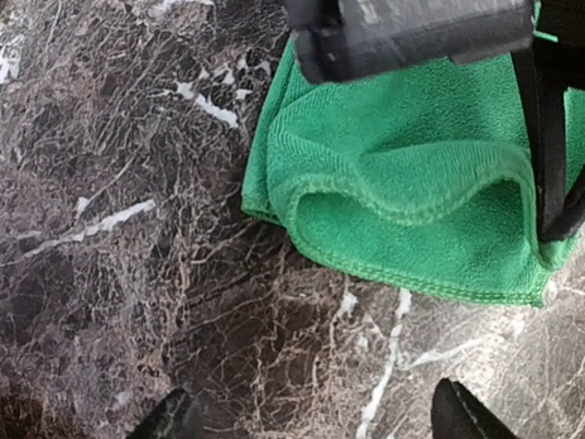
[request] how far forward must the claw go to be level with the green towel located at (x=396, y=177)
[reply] 8.6 centimetres
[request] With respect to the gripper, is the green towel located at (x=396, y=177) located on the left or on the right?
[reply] right
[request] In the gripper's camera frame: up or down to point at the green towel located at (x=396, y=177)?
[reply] up
